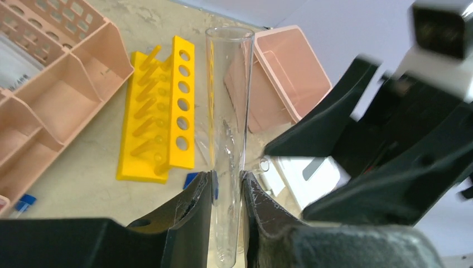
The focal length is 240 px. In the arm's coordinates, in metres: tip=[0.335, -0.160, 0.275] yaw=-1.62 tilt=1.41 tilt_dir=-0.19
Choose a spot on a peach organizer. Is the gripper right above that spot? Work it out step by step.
Peach organizer: pixel (58, 29)
Spot straight below the gripper: (105, 228)
Offset right in the image ≈ -0.141 m
Offset up in the image ≈ 0.262 m
Image right, in the arm's axes = (cos(yaw), sin(yaw)) = (cos(-1.62), sin(-1.62)) = (-0.049, -0.999)
Image up, in the arm's axes = (-sin(yaw), cos(yaw)) = (0.999, -0.049)
Move = offset right * image right + offset up * image up = -0.141 * (-0.049, -0.999) + 0.262 * (0.999, -0.049) = (0.269, 0.128) m
New position = tip + move = (0.335, -0.160) + (0.269, 0.128) = (0.604, -0.032) m
Distance to move = sqrt(0.269^2 + 0.128^2) = 0.298 m
Lined up (within 0.02 m)? 0.298 >= 0.02, so no
